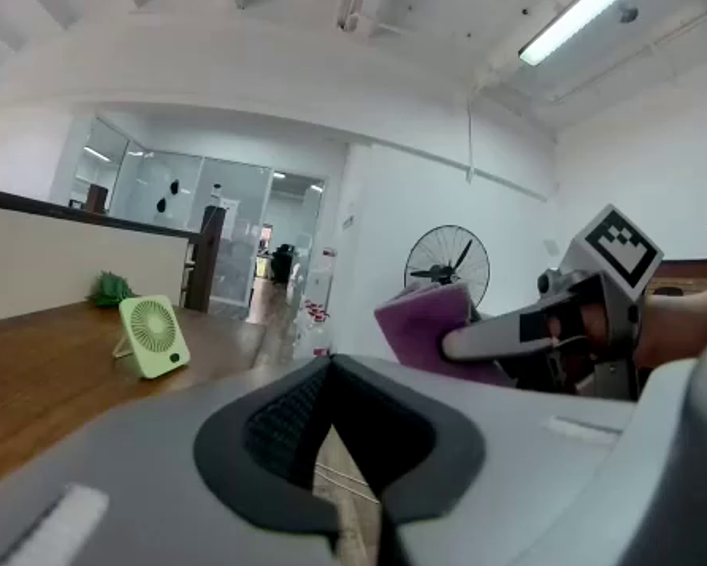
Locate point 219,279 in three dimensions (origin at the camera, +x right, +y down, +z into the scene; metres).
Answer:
(-2.136, 0.001, 3.502)

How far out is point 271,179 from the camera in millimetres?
3561

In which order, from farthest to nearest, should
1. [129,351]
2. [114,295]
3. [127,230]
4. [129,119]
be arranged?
[129,119] > [127,230] > [114,295] > [129,351]

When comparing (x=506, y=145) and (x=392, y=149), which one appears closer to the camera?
(x=392, y=149)

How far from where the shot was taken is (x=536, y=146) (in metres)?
2.36

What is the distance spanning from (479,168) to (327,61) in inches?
74.59

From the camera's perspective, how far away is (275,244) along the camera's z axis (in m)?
3.90

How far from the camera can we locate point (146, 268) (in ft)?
2.75

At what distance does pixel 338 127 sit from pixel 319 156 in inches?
74.62

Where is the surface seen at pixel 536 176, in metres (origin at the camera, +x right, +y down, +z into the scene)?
(2.276, -1.197, 2.371)

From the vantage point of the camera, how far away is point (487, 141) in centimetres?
216.7

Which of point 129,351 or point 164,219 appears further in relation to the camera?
point 164,219

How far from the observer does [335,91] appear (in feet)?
5.73

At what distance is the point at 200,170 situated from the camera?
3.24 metres

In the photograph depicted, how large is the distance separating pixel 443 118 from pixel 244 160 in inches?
118.93

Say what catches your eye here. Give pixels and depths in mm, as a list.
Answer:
- fan (152, 335): 388 mm

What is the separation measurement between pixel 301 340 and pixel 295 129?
2.00 meters

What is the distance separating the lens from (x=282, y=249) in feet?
13.04
